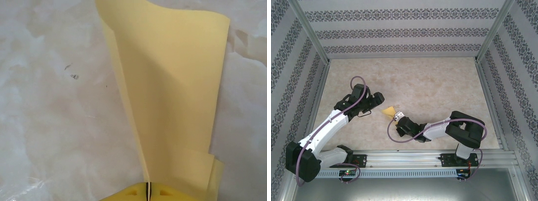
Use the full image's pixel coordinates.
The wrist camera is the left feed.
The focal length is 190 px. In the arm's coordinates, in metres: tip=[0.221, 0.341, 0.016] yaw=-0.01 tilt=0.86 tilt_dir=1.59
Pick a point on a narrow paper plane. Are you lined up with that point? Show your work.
Narrow paper plane: at (173, 98)
Going straight down, the gripper lands at: (149, 194)
Offset right in the image ≈ 0.014 m
Offset up in the image ≈ 0.054 m
Image right, in the arm's axes = (cos(yaw), sin(yaw)) = (cos(-0.01), sin(-0.01)) = (1.000, -0.010)
Image up, in the arm's axes = (-sin(yaw), cos(yaw)) = (0.010, 1.000)
Move = offset right × image right + offset up × image up = 0.014 × (1.000, -0.010) + 0.054 × (0.010, 1.000) = (0.015, 0.054) m
New position = tip + move = (0.221, 0.341) + (0.015, 0.054) = (0.236, 0.395) m
Length of the move = √(0.015² + 0.054²) = 0.056 m
Lined up (within 0.02 m)? 0.056 ≥ 0.02, so no
